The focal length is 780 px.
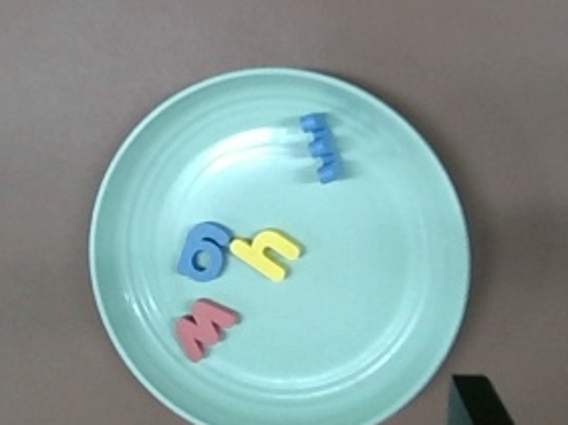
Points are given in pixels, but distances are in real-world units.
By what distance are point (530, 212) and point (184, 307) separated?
19.5 centimetres

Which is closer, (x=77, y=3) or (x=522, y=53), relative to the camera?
(x=522, y=53)

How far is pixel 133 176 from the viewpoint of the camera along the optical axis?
1.393ft

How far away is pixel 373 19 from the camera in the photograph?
40.9cm

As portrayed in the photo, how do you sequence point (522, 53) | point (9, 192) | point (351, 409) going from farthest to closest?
point (9, 192) → point (351, 409) → point (522, 53)

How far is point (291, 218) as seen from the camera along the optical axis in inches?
16.83

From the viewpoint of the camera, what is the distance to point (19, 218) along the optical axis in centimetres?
45.7

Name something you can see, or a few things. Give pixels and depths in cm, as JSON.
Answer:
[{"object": "green plate", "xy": [393, 341], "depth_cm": 42.6}]

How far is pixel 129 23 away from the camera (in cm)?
42.8

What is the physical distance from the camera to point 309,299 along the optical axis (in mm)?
433

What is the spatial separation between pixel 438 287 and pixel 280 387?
104 millimetres

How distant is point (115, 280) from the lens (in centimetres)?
43.4

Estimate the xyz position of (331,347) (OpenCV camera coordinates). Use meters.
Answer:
(0.025, 0.072, 0.435)

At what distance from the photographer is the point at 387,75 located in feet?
1.354

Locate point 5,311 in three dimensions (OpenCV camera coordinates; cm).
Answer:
(-16.5, 5.8, 46.7)

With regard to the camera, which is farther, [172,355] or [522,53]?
[172,355]

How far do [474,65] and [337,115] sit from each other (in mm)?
76

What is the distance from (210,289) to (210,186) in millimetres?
57
